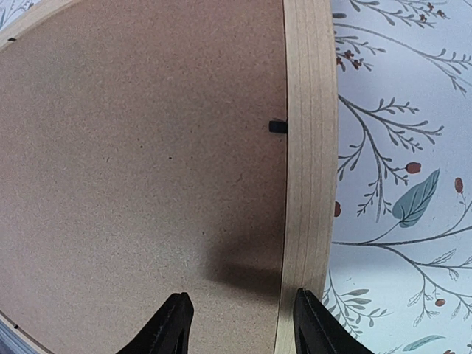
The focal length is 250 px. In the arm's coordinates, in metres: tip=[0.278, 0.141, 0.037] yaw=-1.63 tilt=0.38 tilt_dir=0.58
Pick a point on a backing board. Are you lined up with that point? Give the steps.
Backing board: pixel (147, 147)
Spot straight below the gripper: (247, 288)
Error right in the picture ≈ -0.044 m
Error up in the picture ≈ 0.063 m
Picture right, in the arm's axes = (cos(yaw), sin(yaw)) = (cos(-1.63), sin(-1.63)) = (-0.059, -0.998)
Picture up, in the arm's axes = (-sin(yaw), cos(yaw)) = (0.998, -0.059)
Move = error right × picture right + error up × picture up = -0.044 × (-0.059, -0.998) + 0.063 × (0.998, -0.059) = (0.065, 0.040) m
Target = tip + move = (0.278, 0.141) + (0.065, 0.040) = (0.343, 0.181) m
Length of the move = √(0.065² + 0.040²) = 0.076 m
Lined up (within 0.02 m)? 0.076 ≥ 0.02, so no
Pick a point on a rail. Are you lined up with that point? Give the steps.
Rail: pixel (306, 147)
Spot straight below the gripper: (247, 288)
Error right in the picture ≈ 0.023 m
Error up in the picture ≈ 0.061 m
Picture right, in the arm's axes = (cos(yaw), sin(yaw)) = (cos(-1.63), sin(-1.63)) = (-0.059, -0.998)
Picture up, in the arm's axes = (-sin(yaw), cos(yaw)) = (0.998, -0.059)
Move = error right × picture right + error up × picture up = 0.023 × (-0.059, -0.998) + 0.061 × (0.998, -0.059) = (0.060, -0.027) m
Target = tip + move = (0.278, 0.141) + (0.060, -0.027) = (0.338, 0.114) m
Length of the move = √(0.060² + (-0.027)²) = 0.066 m
Lined up (within 0.02 m)? 0.066 ≥ 0.02, so no
